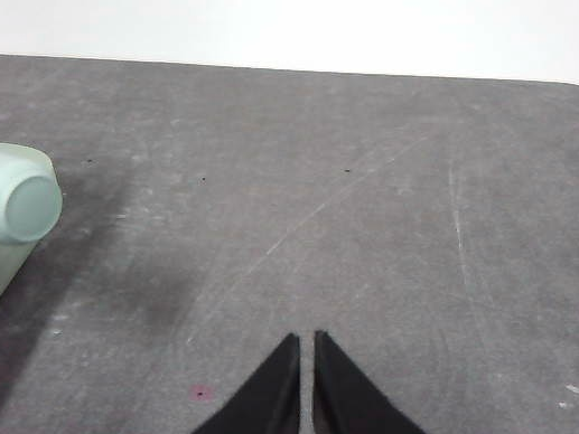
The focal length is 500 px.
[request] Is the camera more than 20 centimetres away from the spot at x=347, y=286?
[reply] Yes.
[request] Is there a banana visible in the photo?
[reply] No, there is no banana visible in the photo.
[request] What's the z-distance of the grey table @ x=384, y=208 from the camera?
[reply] Approximately 39.2 centimetres.
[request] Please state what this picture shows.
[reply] The picture shows a scratched grey surface with a pale green object partly in view at the left and two dark gripper fingers at the bottom.
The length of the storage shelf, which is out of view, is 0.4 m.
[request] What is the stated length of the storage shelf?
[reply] The stated length of the storage shelf is 0.4 m.
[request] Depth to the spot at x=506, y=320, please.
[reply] Approximately 29.4 centimetres.
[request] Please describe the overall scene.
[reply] The photo shows a mostly bare, scuffed grey surface with a plain white area beyond its far edge. A pale green object with a rounded end is partly visible at the left edge. The dark tips of a gripper appear at the bottom of the view.
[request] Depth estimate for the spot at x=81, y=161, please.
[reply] Approximately 43.6 centimetres.
